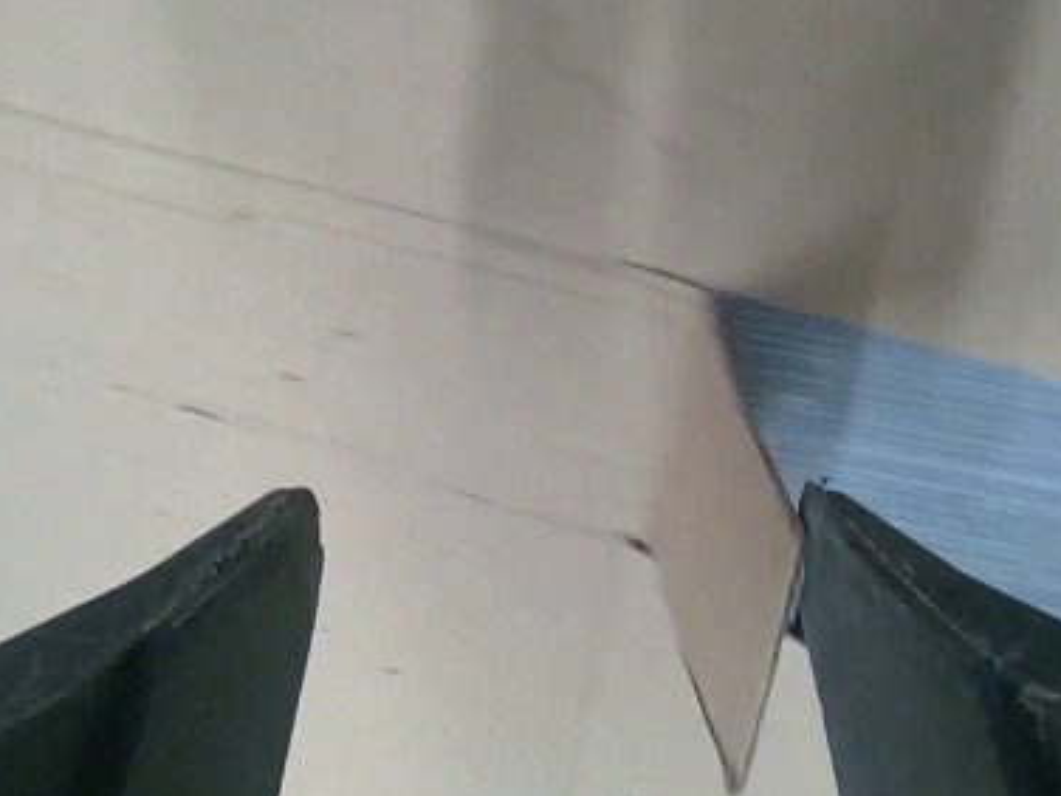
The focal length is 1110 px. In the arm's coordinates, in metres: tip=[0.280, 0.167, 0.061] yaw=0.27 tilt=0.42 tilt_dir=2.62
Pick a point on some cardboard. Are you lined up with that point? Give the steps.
Cardboard: at (241, 105)
Going straight down, the gripper lands at: (637, 322)
Error right in the picture ~ -0.070 m
Error up in the picture ~ 0.032 m
Picture right, in the arm's axes = (cos(yaw), sin(yaw)) = (cos(0.27), sin(0.27)) = (0.964, 0.267)
Picture up, in the arm's axes = (-sin(yaw), cos(yaw)) = (-0.267, 0.964)
Move = error right * picture right + error up * picture up = -0.070 * (0.964, 0.267) + 0.032 * (-0.267, 0.964) = (-0.076, 0.012) m
Target = tip + move = (0.280, 0.167) + (-0.076, 0.012) = (0.204, 0.179) m
Distance to move = sqrt((-0.076)**2 + 0.012**2) = 0.077 m
Lined up (within 0.02 m)? 0.077 >= 0.02, so no
